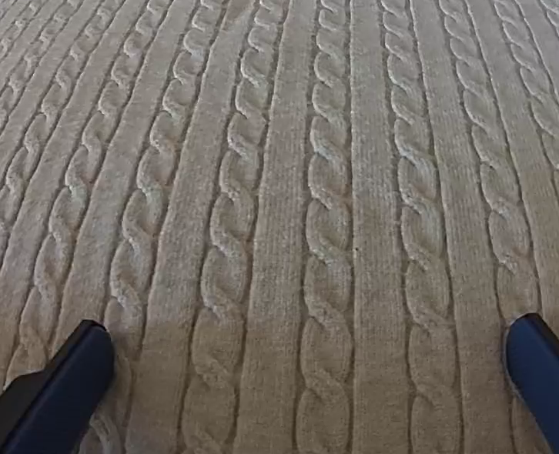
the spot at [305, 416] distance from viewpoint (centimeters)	10.3
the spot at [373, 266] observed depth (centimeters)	12.4
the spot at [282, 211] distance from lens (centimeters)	13.5
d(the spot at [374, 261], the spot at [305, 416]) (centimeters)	4.5
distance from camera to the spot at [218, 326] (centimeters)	11.7
